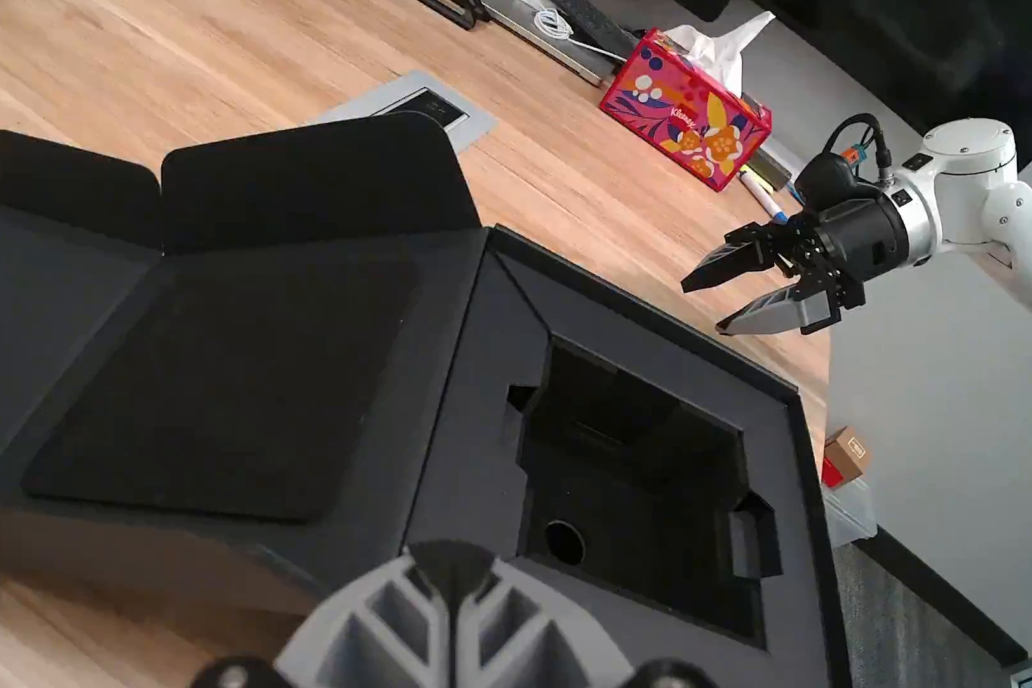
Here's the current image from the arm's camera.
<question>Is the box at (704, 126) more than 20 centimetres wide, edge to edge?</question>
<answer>no</answer>
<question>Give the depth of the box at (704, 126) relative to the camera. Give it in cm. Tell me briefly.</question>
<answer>Estimated at 85.5 centimetres.</answer>
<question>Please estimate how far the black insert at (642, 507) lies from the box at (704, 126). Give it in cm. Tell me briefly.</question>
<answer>About 70.9 centimetres, straight-line.</answer>
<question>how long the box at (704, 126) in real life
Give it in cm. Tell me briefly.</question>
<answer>About 22.6 centimetres.</answer>
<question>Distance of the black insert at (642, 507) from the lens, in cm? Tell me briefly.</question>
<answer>Estimated at 36.8 centimetres.</answer>
